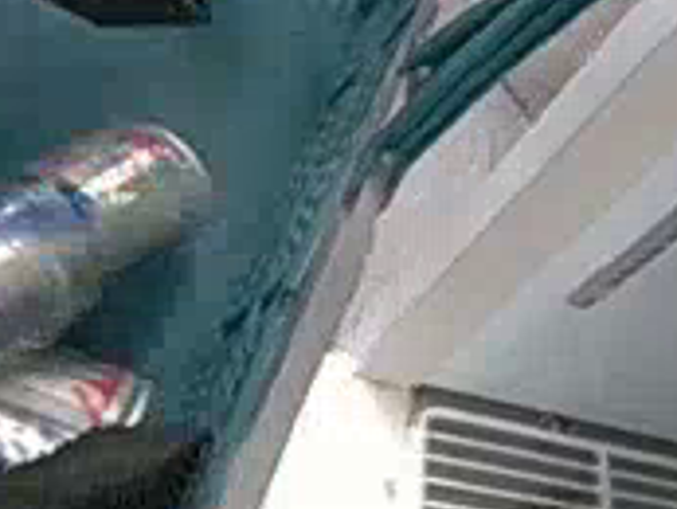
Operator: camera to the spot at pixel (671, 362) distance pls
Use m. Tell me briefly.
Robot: Looks like 0.602 metres.
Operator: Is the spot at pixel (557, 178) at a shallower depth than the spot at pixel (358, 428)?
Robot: yes
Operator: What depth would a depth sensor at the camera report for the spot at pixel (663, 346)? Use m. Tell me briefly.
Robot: Depth: 0.584 metres.
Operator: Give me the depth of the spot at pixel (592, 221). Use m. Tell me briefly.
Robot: Estimated at 0.468 metres.
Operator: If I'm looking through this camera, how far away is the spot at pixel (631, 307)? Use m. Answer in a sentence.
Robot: It's 0.543 metres away.
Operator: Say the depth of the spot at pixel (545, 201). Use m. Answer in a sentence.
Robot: It's 0.462 metres away.
